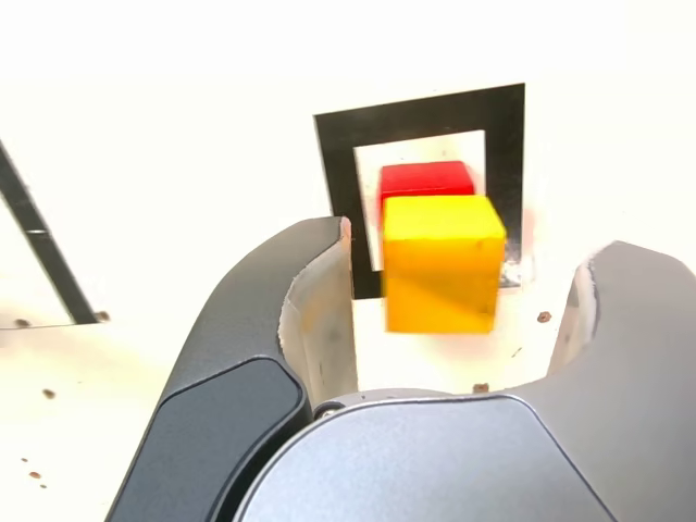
Prompt: Find how much deeper pixel column 33, row 333 is than pixel column 137, row 125 in this image. Reply in plain English.
Response: Roughly 78 mm farther from the camera.

Prompt: Is pixel column 462, row 63 located more distant from the camera compared to pixel column 463, row 282? Write 1 for yes and 0 for no.
Response: 1

Prompt: Out of the yellow cube at column 444, row 261 and pixel column 449, row 362, which one is the farther away? Reply in plain English.
Response: Pixel column 449, row 362, by depth.

Prompt: Depth reading at pixel column 418, row 149? Reply in plain English.
Response: It's about 206 mm away.

Prompt: Looking at this photo, what's the depth of pixel column 394, row 92? Reply in plain English.
Response: It's roughly 195 mm from the lens.

Prompt: How far apart, point to point, are pixel column 33, row 333 and the yellow cube at column 444, row 261? Reply in plain English.
Response: The distance is about 295 mm.

